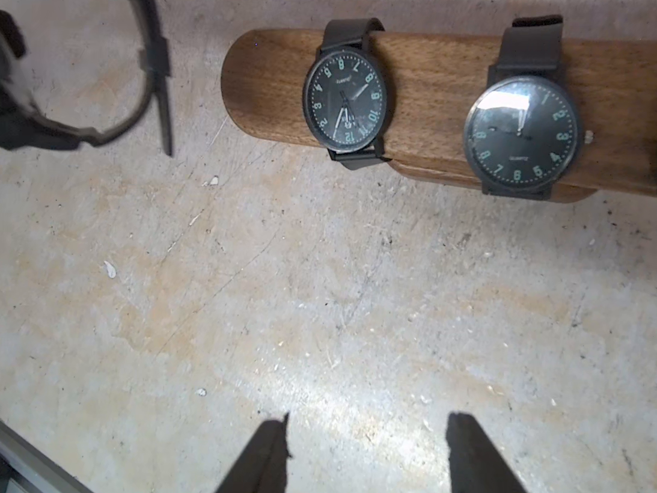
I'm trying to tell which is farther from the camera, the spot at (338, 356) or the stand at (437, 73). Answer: the spot at (338, 356)
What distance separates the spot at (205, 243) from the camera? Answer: ~12.2 inches
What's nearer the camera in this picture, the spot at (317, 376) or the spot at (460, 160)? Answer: the spot at (460, 160)
